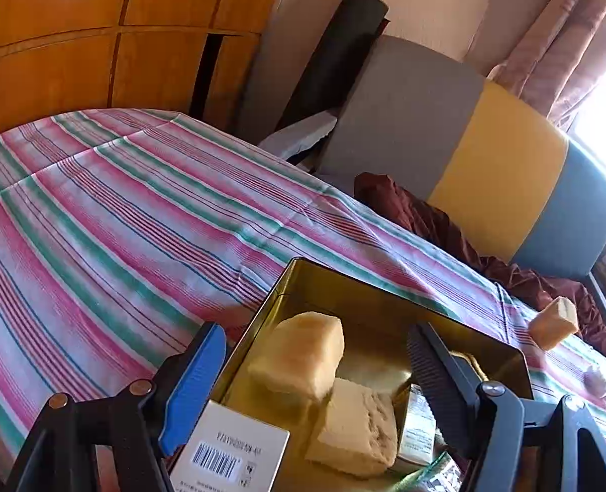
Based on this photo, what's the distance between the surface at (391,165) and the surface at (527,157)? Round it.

19 inches

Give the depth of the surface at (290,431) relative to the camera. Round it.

8 inches

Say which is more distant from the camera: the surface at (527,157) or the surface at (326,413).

The surface at (527,157)

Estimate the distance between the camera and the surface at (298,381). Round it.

7 inches

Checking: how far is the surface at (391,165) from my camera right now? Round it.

37 inches

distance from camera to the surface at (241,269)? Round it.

12 inches

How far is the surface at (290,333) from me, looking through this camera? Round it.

9 inches

